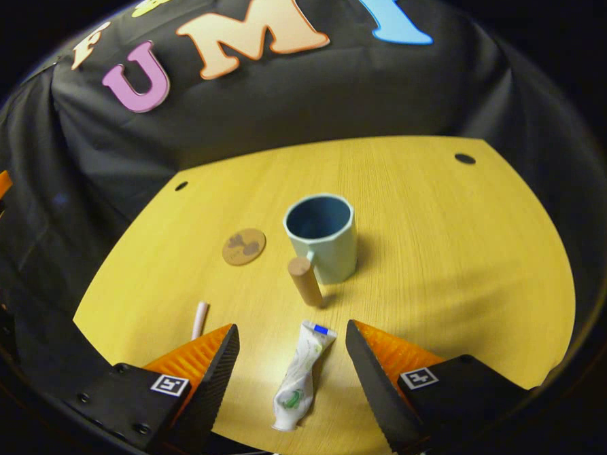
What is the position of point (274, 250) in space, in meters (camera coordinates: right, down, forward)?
(-0.045, 0.041, 0.341)

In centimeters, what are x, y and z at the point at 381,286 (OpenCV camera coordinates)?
(10.0, 8.4, 25.3)

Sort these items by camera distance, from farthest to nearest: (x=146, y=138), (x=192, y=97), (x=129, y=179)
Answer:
1. (x=129, y=179)
2. (x=146, y=138)
3. (x=192, y=97)

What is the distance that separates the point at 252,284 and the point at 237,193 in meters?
0.29

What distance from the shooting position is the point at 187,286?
0.32m

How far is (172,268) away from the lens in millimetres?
359

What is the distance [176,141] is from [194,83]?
0.24 metres

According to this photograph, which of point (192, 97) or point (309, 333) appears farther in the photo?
point (192, 97)

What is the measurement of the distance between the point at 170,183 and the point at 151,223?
0.907ft

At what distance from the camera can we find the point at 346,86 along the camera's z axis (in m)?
0.45

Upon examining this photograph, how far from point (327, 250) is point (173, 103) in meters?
0.67

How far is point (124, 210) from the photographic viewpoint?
740mm

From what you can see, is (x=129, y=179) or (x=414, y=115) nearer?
(x=414, y=115)

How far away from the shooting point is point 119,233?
75.7cm

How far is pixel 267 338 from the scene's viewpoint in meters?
0.23

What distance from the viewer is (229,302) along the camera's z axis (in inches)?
11.15

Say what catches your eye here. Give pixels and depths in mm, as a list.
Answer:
- toothpaste [298, 379]: 169 mm

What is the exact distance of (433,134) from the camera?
514 mm
